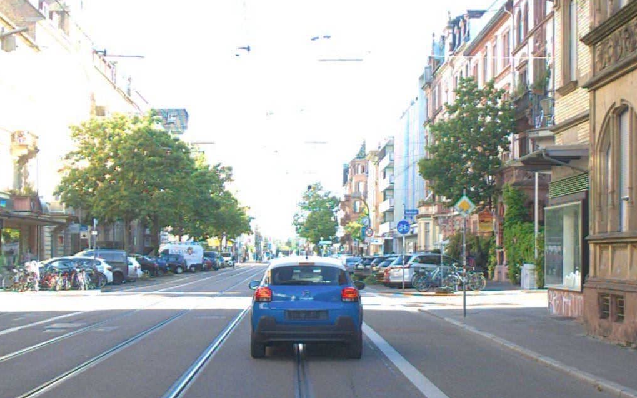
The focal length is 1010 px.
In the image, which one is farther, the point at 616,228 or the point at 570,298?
the point at 570,298

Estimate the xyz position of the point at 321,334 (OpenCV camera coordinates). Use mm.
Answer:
(36, 1853, 14365)

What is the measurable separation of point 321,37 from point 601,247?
7.18 metres

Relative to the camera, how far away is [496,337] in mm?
19154

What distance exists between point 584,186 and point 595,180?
4275mm

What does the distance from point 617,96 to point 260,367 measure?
335 inches

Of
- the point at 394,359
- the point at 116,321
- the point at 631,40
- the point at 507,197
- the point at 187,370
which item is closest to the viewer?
the point at 187,370

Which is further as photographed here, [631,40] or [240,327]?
[240,327]

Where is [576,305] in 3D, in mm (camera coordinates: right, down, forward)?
(6174, 2430, 24062)

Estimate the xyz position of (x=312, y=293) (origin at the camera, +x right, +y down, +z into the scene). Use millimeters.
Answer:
(-80, 1307, 14565)

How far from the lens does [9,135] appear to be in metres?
61.7

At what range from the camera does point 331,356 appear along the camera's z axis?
15.3m

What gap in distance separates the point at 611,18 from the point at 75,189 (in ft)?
155

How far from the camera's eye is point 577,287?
23717mm

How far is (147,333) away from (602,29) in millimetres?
10357

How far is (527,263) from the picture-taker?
145 feet

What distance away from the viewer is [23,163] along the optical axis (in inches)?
2539

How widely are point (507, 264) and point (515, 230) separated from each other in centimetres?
397

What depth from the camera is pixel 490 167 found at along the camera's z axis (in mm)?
52247

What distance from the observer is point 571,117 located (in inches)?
981

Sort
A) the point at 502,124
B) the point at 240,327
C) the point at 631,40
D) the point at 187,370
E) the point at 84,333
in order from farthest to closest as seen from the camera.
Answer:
the point at 502,124, the point at 240,327, the point at 84,333, the point at 631,40, the point at 187,370

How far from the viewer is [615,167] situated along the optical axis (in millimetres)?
18396
